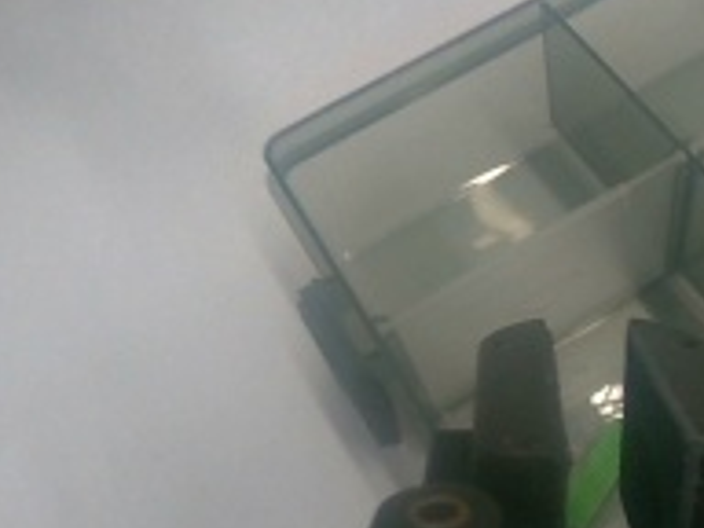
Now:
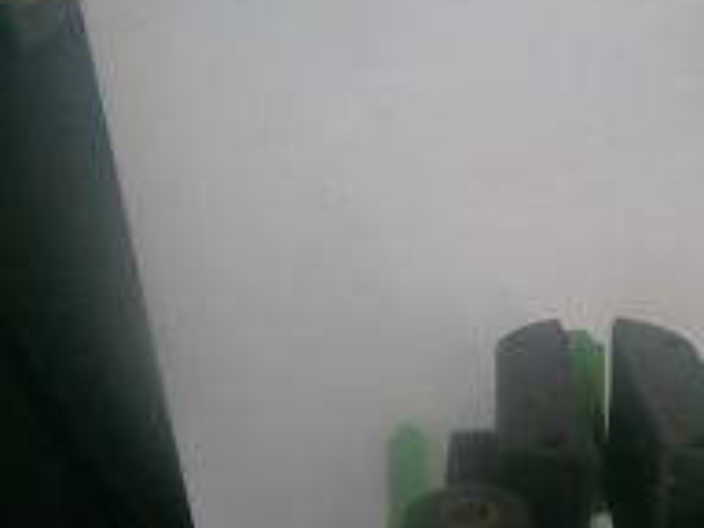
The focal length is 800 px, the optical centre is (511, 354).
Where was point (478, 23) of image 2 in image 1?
[62, 429]
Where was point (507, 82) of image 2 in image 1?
[87, 487]
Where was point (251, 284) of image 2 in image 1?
out of view
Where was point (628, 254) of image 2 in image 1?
out of view
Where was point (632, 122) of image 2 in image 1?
[198, 513]
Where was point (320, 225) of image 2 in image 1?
out of view
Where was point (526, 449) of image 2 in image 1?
on the gripper
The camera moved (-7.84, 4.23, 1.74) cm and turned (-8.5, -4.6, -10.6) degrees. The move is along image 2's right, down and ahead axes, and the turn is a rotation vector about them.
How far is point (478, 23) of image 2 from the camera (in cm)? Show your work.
In image 1: (62, 429)
Lens distortion: small
With the camera's turn undone = (62, 429) rotated by (8.5, 4.6, 10.6) degrees = (146, 235)
Disparity in x = 146 - 478 = -332 px
Pixels from centre = 146 - 511 = -365 px
Depth = (focal length × move right - pixels from centre × move ahead) / disparity = (800 × (-7.84) - (-365) × 1.74) / (-332) = (-6272 - (-635.1)) / (-332) = -5636.9 / (-332) = 17.0 cm
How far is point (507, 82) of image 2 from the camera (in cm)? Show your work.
In image 1: (87, 487)
Lens distortion: small
With the camera's turn undone = (87, 487) rotated by (8.5, 4.6, 10.6) degrees = (163, 294)
Disparity in x = 163 - 507 = -344 px
Pixels from centre = 163 - 511 = -348 px
Depth = (focal length × move right - pixels from centre × move ahead) / disparity = (800 × (-7.84) - (-348) × 1.74) / (-344) = (-6272 - (-605.52)) / (-344) = -5666.48 / (-344) = 16.5 cm
